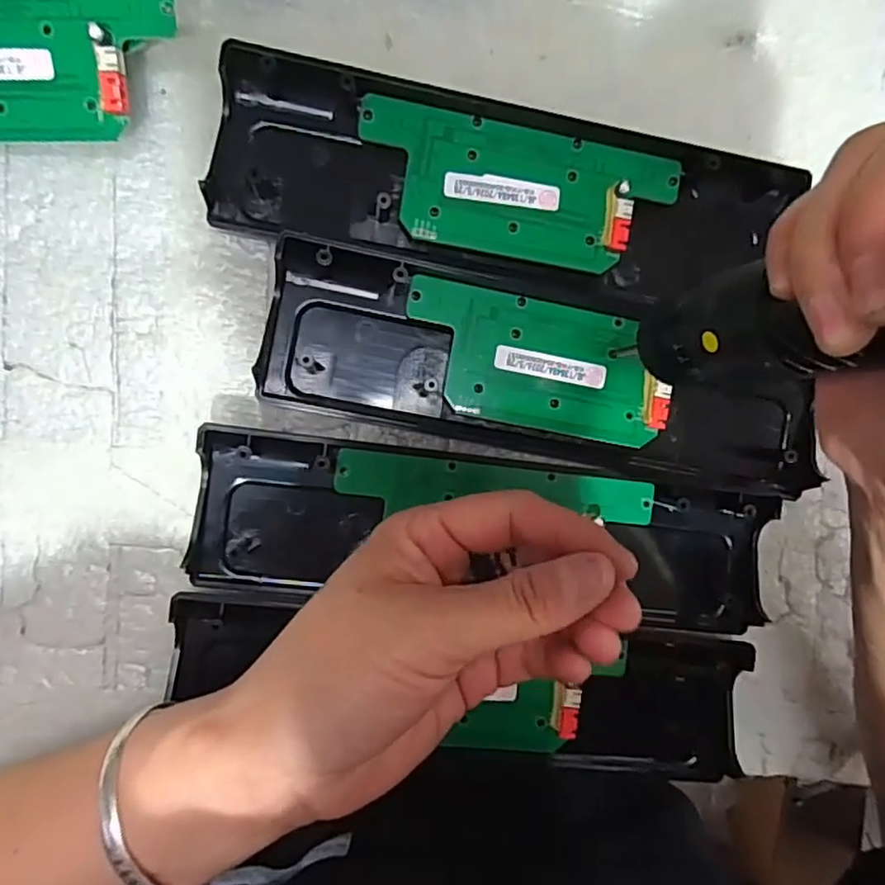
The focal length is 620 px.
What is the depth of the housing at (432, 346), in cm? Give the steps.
Edges: (269, 315), (815, 427)
Physical size: about 24.2 cm
Size in pixels = sqrt((815 - 269)^2 + (427 - 315)^2) = 557 px
Depth = focal length * physical size / size in pixels = 620 * 24.2 / 557 = 26.9 cm
